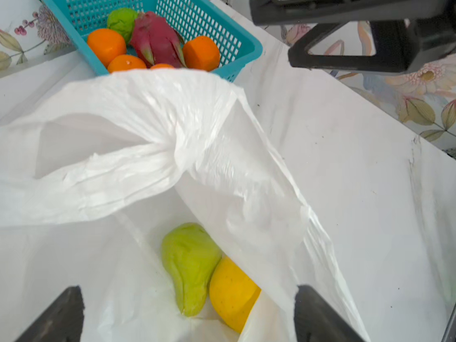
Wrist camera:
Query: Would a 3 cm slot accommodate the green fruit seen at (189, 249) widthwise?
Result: no
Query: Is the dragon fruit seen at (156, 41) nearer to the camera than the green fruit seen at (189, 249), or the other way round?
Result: green fruit
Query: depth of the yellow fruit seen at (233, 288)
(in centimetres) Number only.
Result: 29.1
